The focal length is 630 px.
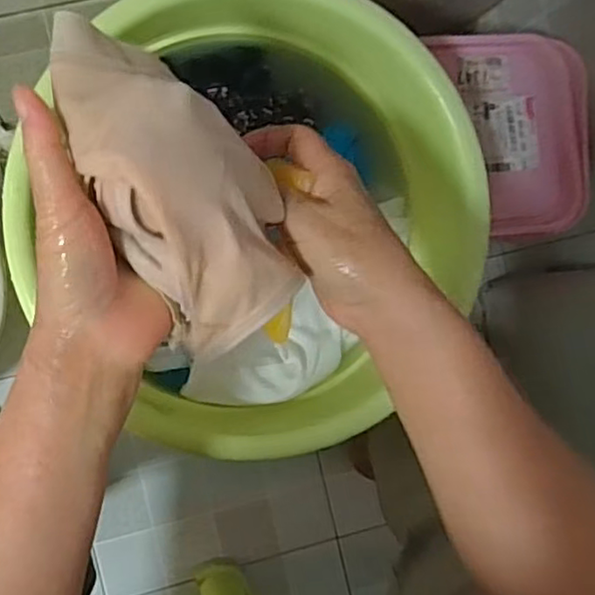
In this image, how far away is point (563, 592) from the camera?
0.34 m

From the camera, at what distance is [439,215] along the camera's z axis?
548mm

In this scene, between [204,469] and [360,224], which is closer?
[360,224]

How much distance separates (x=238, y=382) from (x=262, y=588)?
1.340 ft

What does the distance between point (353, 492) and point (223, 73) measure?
0.56 m

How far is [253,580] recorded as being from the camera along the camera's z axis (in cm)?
80.2

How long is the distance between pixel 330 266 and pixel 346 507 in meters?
0.58

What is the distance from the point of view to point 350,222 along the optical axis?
13.43 inches

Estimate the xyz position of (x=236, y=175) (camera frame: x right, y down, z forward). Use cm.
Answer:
(-3.1, -5.8, 29.6)

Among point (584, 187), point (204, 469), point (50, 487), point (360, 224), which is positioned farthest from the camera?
point (204, 469)

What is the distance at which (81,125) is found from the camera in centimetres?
26.1

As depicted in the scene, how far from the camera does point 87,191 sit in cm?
27.3

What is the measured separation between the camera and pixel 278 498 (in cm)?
80.9

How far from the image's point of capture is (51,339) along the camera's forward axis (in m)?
0.28

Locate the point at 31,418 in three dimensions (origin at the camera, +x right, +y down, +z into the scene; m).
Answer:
(-0.124, 0.056, 0.274)

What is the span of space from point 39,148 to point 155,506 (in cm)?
60.5

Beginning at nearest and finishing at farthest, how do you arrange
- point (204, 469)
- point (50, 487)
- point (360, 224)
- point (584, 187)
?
point (50, 487), point (360, 224), point (584, 187), point (204, 469)

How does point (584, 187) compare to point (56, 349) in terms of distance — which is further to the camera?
point (584, 187)

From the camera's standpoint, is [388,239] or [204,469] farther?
[204,469]

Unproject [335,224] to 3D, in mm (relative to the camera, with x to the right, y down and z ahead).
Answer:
(16, -38, 341)

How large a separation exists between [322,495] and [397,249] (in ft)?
1.85

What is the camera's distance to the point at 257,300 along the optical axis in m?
0.31

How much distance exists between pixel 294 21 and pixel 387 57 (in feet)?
0.26
